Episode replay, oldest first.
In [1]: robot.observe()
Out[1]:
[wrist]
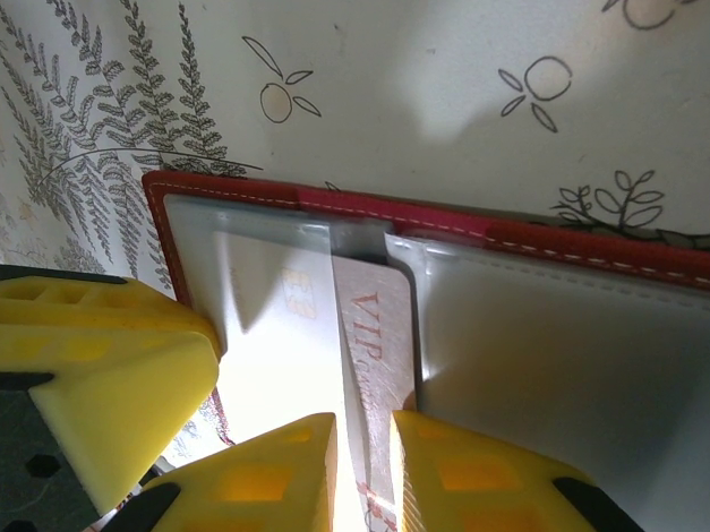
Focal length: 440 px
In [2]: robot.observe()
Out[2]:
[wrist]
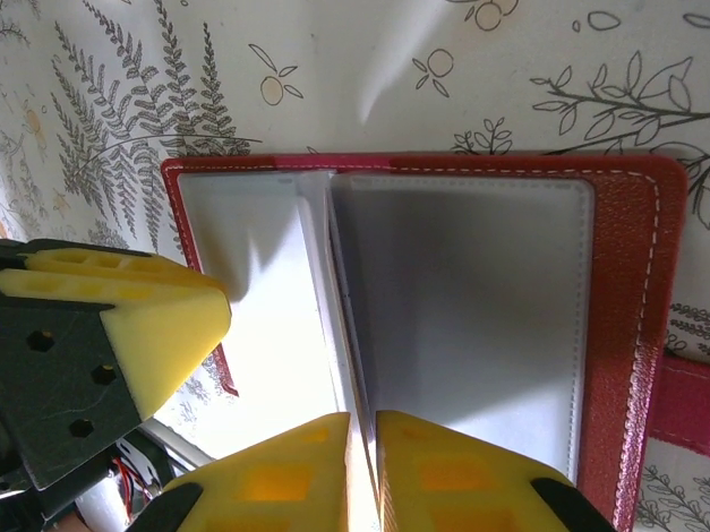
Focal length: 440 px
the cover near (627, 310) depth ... 0.09 m
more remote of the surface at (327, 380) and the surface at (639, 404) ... the surface at (327, 380)
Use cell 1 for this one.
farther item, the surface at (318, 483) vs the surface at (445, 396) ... the surface at (445, 396)
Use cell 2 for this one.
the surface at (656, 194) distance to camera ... 0.08 m
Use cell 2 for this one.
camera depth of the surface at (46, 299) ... 0.12 m
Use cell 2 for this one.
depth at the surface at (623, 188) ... 0.08 m
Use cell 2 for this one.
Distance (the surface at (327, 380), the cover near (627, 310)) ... 0.10 m
